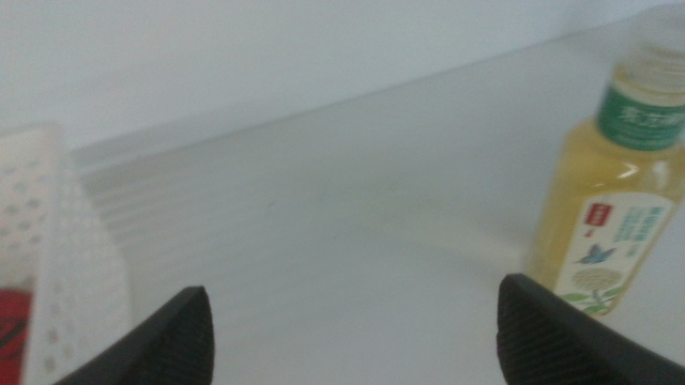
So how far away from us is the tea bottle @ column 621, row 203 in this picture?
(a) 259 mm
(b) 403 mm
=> (a)
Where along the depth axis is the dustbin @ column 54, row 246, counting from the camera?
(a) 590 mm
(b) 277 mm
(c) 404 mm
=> (b)
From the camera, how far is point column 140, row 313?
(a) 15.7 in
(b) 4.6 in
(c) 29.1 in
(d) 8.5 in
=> (a)
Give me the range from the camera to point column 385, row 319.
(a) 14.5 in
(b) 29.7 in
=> (a)
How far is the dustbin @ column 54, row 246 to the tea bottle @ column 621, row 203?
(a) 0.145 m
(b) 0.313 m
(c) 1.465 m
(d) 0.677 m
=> (b)
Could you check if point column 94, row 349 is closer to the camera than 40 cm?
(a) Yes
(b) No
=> (a)
